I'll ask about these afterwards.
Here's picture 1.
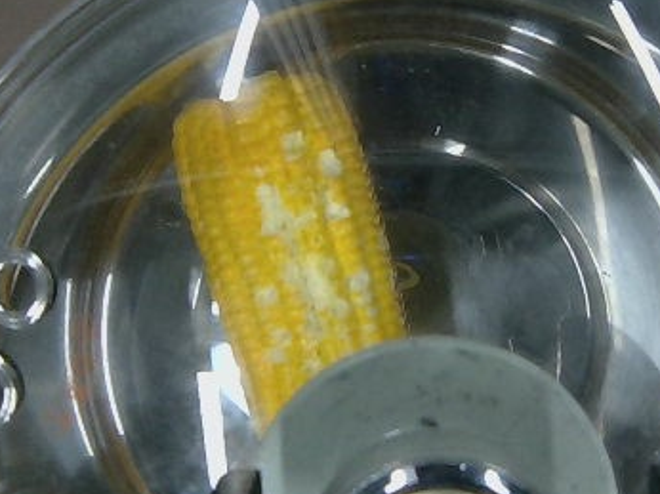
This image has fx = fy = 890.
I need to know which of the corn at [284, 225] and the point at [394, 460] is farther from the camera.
corn at [284, 225]

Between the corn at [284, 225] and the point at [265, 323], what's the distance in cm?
2.7

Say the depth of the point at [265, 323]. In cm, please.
23.9

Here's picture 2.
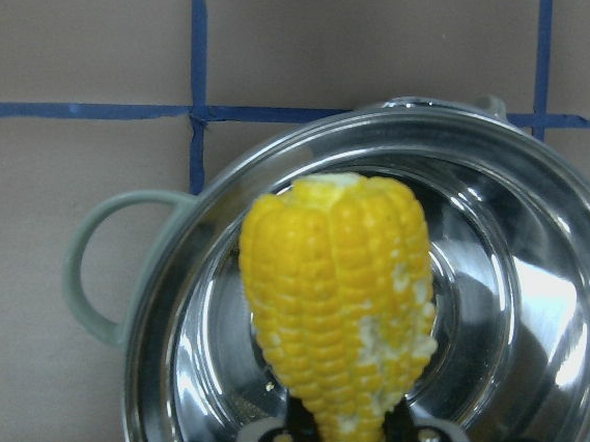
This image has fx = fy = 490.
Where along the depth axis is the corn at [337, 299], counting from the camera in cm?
11.9

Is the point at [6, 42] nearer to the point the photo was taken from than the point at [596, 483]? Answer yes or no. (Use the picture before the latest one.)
No

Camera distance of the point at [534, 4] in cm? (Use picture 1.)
20.0

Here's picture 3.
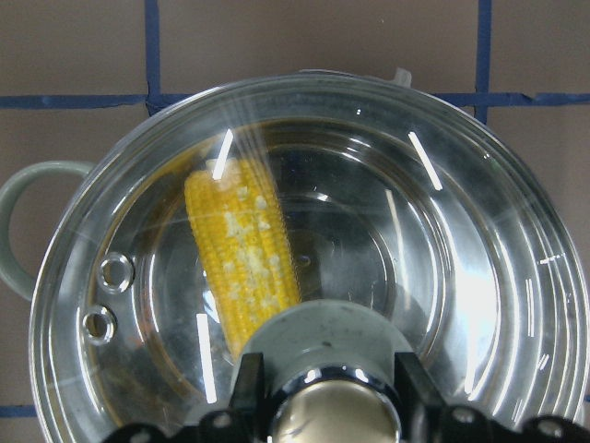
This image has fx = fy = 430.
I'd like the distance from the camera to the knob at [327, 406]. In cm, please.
12.6

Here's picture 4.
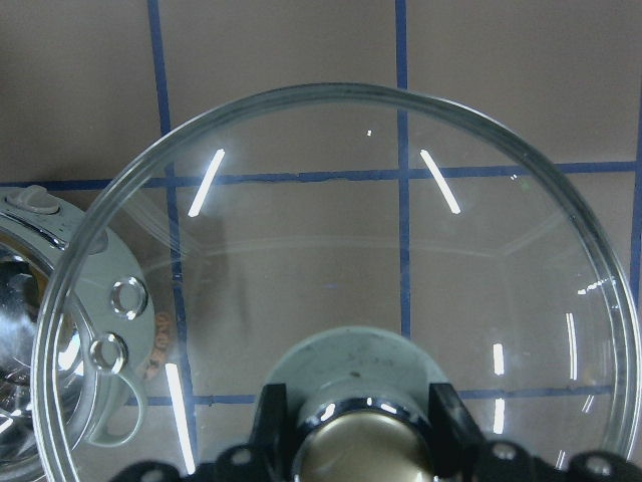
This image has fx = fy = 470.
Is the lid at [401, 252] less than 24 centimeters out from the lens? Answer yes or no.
No

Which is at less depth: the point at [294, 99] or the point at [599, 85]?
point at [294, 99]

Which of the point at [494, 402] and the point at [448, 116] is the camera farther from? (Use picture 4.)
point at [494, 402]

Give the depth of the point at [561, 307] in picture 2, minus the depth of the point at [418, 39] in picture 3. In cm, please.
-4.0

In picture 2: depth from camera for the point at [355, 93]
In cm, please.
33.3

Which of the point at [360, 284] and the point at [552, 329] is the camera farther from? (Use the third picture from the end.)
point at [552, 329]

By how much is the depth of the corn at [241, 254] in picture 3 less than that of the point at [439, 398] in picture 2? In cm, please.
8.1

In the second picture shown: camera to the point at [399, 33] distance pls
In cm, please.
33.0

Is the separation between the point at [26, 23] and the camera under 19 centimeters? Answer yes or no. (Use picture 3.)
No

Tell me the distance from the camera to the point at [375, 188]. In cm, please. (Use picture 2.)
13.0

